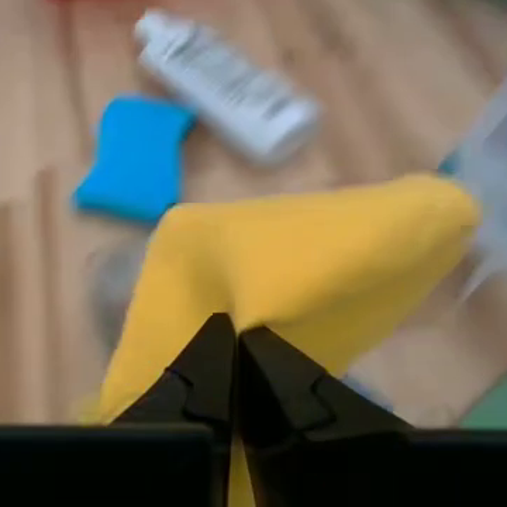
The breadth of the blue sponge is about 0.061 meters.
